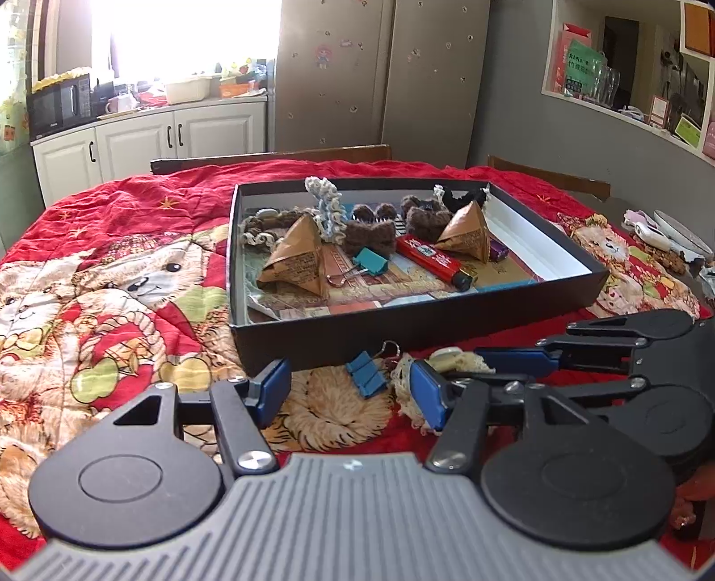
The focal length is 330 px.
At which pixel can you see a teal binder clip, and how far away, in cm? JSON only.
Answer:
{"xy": [371, 262], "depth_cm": 26.8}

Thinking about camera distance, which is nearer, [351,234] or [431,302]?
[431,302]

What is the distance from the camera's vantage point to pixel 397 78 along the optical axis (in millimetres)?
1158

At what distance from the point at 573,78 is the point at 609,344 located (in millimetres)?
1271

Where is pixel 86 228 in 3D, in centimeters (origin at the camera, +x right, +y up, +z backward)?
(-32.4, 6.7, -30.1)

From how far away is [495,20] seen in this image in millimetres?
1084

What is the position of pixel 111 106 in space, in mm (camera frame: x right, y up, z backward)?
(-1254, 920, -1194)

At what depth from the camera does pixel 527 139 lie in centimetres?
116.1

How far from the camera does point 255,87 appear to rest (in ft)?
4.70

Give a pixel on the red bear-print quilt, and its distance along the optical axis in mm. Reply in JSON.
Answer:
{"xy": [112, 291], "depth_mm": 225}

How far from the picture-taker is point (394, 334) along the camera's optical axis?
19.3 cm

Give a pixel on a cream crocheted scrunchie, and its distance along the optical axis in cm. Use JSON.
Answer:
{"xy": [452, 360], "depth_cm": 18.7}

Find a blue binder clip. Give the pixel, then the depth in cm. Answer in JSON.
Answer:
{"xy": [367, 373], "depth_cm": 18.4}

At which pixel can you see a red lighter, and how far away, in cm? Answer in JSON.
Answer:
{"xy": [434, 262], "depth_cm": 27.1}

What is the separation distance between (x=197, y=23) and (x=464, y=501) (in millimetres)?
2226

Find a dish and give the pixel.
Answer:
(683, 232)

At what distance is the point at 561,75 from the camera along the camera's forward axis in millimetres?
892

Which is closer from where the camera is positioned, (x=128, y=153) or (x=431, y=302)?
(x=431, y=302)

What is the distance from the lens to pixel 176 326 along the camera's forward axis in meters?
0.20

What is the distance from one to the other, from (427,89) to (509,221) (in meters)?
1.13

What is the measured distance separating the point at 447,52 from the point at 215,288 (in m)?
1.43

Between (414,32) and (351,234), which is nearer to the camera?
(351,234)

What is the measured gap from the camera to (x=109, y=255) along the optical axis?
262 mm
